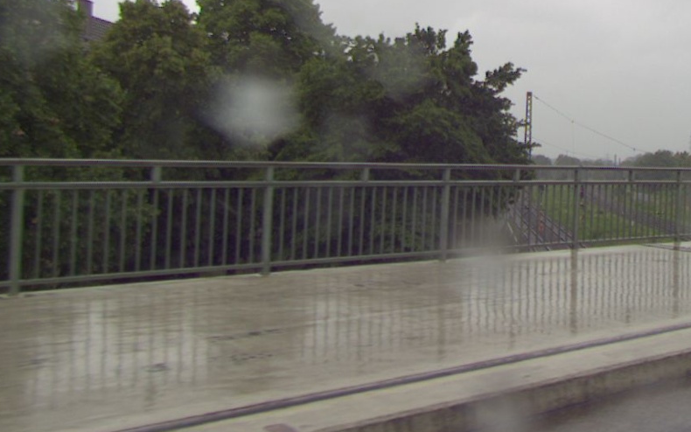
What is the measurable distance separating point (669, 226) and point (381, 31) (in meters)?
25.4

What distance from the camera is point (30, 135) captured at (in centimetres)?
3001

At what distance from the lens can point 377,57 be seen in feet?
114

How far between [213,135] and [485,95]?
12167 millimetres

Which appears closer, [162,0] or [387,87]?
[387,87]

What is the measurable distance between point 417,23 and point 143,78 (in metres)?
12.2

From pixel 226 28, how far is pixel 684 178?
3844 centimetres

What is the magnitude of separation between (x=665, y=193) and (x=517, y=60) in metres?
25.0

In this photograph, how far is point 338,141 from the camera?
34038 millimetres

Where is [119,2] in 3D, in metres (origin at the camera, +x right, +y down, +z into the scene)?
(-9.88, -9.17, 39.97)

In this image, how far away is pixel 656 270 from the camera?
9682mm

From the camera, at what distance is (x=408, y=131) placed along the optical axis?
112 ft

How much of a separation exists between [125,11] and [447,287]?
113ft

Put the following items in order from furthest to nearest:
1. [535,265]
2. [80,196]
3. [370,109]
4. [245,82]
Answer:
[245,82]
[370,109]
[80,196]
[535,265]

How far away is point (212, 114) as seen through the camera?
41840 mm

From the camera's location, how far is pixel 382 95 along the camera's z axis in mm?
34018

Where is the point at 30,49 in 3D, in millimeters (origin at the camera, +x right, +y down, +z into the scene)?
(-10499, -5477, 30948)

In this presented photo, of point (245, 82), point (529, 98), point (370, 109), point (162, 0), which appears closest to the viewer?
point (370, 109)

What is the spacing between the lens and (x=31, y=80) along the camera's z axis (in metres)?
30.6

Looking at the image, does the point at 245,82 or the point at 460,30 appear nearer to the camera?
the point at 460,30

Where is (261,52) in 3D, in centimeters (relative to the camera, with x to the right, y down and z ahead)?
(-437, -845, 4709)

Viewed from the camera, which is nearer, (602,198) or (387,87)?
(602,198)

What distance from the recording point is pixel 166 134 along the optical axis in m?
40.4
